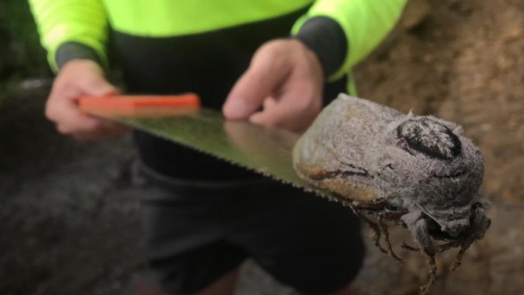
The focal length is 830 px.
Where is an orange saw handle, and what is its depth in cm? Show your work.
Location: (137, 102)
Edge pixels: (78, 103), (199, 100)
Span in the image = √((199 − 78)² + (103 − 100)²) = 121 px
Real span ≈ 12.9 cm
Depth = focal length × real span / span in the image = 830 × 12.9 / 121 = 88.5 cm
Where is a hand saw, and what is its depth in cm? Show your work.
Location: (206, 131)
Edge pixels: (80, 98), (336, 198)
Span in the image = √((336 − 80)² + (198 − 98)²) = 275 px
Real span ≈ 26.2 cm
Depth = focal length × real span / span in the image = 830 × 26.2 / 275 = 79.1 cm
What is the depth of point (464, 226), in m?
0.57
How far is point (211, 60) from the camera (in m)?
0.98
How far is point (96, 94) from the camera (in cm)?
92.3
